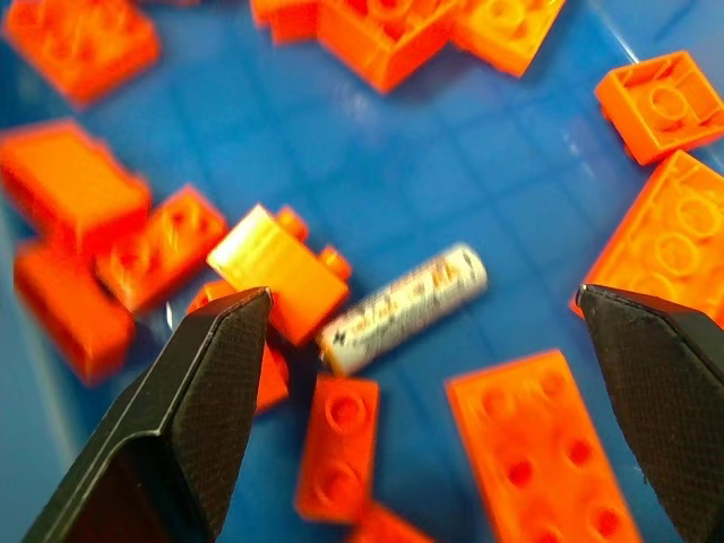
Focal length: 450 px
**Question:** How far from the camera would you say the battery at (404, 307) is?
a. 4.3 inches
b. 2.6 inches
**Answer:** a

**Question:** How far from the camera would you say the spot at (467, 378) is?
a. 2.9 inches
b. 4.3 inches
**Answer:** b

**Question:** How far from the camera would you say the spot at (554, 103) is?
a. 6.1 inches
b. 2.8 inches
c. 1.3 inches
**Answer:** a

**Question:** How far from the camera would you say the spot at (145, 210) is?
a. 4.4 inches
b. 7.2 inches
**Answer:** a

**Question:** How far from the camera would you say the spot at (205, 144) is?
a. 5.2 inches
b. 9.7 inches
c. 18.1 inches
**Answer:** a

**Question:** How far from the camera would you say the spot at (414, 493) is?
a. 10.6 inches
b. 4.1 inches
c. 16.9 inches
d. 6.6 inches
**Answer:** b

